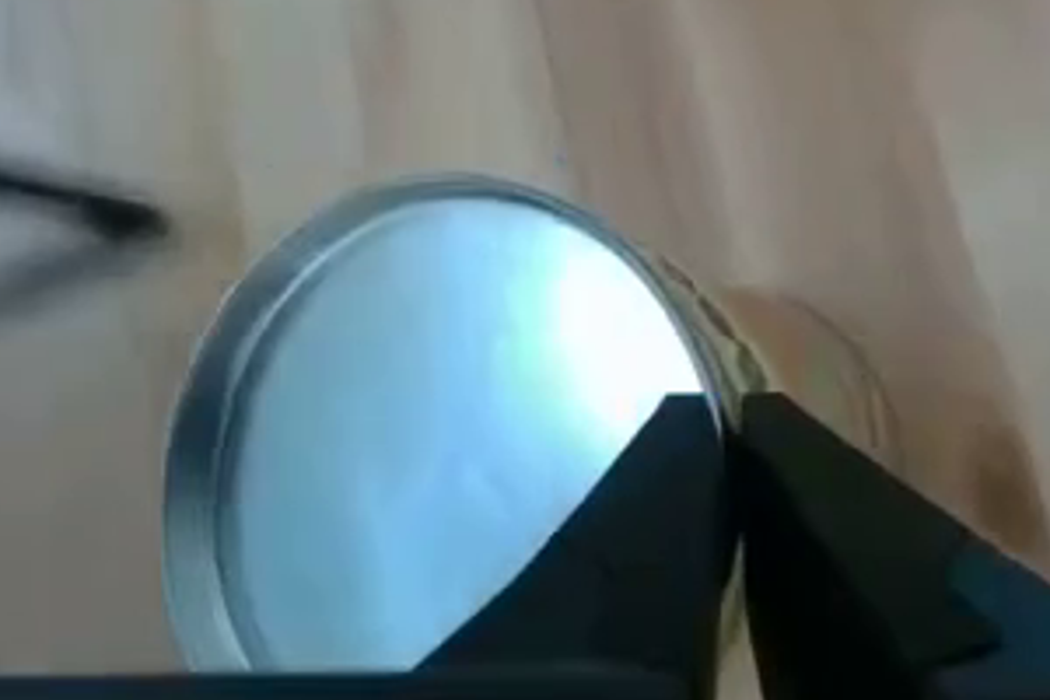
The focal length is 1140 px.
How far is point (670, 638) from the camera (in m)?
0.062
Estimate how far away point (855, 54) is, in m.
0.235
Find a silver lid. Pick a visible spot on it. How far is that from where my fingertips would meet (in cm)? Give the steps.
Where the fingertips would meet: at (725, 448), depth ≈ 11.0 cm
Silver lid: at (449, 344), depth ≈ 12.0 cm
Ahead = object depth - fingertip depth = 12.0 - 11.0 = 1.0 cm
Right of the fingertips ≈ -2.8 cm
Down from the fingertips ≈ -0.9 cm
Distance = sqrt(ahead^2 + right^2 + down^2) = sqrt(1.0^2 + (-2.8)^2 + (-0.9)^2) = 3.1 cm
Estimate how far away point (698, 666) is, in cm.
6.1
